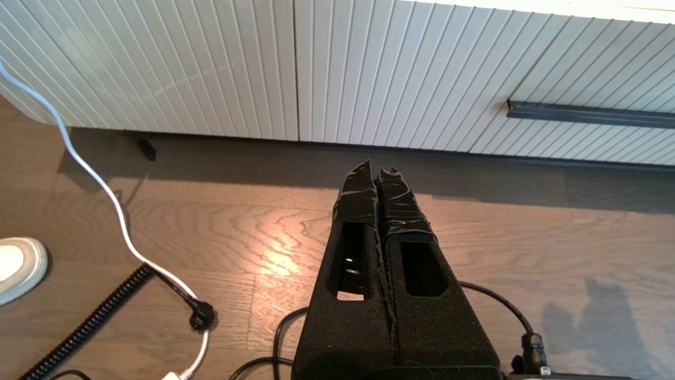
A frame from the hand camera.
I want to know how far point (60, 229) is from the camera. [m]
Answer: 0.744 m
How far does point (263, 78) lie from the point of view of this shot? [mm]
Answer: 540 mm
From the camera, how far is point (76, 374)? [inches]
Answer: 25.7 in
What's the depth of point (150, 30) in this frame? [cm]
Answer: 46.4 cm
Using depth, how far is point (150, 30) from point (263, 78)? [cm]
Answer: 14.4 cm
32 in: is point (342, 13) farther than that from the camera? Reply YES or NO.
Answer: NO
